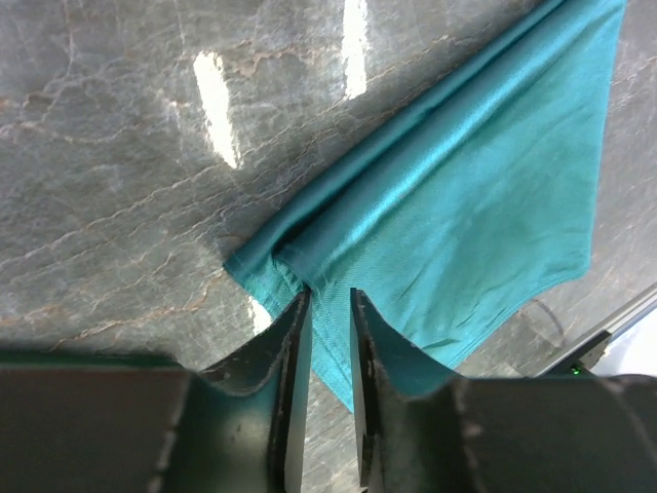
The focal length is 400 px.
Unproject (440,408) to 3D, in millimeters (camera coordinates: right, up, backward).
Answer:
(9, -14, -35)

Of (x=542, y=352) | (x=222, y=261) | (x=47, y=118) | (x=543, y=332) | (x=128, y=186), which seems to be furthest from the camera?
(x=542, y=352)

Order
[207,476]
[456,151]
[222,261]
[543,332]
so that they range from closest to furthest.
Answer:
[207,476] → [222,261] → [456,151] → [543,332]

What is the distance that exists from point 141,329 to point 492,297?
252 millimetres

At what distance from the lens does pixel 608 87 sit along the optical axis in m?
0.247

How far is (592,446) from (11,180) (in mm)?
146

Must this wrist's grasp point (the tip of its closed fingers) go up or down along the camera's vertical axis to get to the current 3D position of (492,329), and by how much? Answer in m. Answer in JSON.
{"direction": "down", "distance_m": 0.051}

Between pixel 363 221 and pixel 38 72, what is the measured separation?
0.122 m

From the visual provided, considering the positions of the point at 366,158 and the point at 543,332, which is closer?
the point at 366,158

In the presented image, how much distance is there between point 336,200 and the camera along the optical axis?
0.178m

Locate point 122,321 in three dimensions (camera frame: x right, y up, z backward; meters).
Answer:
(-0.083, -0.029, -0.157)

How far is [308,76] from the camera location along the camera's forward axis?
0.149m

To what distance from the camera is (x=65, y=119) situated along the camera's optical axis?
115mm

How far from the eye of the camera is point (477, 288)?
11.63 inches

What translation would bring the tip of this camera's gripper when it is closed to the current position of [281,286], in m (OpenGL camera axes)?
(-0.022, 0.001, -0.035)

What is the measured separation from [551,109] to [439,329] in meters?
0.160

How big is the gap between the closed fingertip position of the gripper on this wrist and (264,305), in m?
0.050

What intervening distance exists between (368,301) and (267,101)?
0.262ft

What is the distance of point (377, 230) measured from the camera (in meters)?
0.199

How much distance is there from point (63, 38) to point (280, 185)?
0.273 ft

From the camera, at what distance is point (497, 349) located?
0.382 m

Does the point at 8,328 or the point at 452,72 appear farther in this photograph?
the point at 452,72

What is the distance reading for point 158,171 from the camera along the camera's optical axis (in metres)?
0.136

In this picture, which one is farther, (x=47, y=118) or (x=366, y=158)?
(x=366, y=158)

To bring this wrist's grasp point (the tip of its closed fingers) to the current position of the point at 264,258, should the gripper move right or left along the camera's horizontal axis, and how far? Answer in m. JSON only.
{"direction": "left", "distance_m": 0.028}

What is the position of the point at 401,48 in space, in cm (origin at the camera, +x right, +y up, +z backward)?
(2.8, 8.2, -16.4)

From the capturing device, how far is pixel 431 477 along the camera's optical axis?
3.8 centimetres
